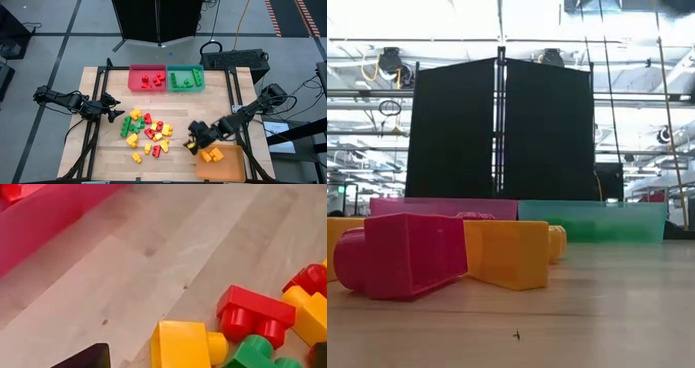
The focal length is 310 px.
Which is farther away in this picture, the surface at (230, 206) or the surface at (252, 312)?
surface at (230, 206)

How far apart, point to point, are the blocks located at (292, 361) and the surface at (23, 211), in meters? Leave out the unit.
0.241

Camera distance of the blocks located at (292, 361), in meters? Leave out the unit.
0.251

